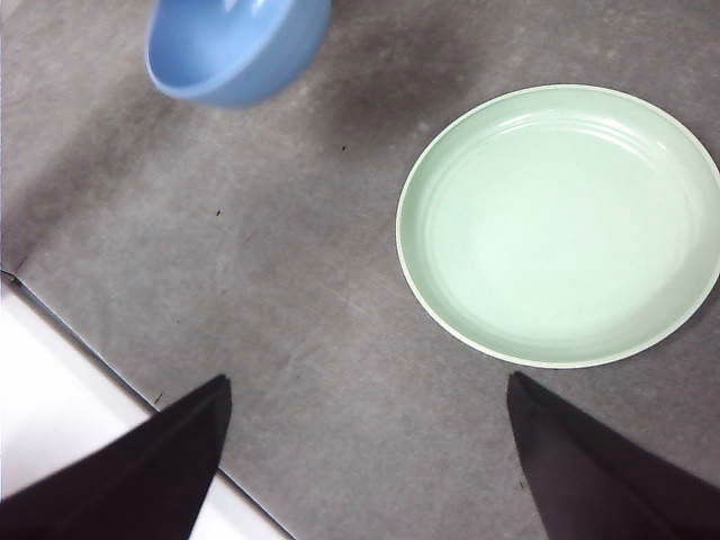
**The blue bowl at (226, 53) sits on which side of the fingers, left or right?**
Left

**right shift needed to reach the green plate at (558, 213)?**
Yes

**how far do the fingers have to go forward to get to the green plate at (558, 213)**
Around 23.2 cm

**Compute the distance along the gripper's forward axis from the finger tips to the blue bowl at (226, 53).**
Around 29.0 cm

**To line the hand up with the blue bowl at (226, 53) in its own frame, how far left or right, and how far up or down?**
10.2 cm left; 8.4 cm up

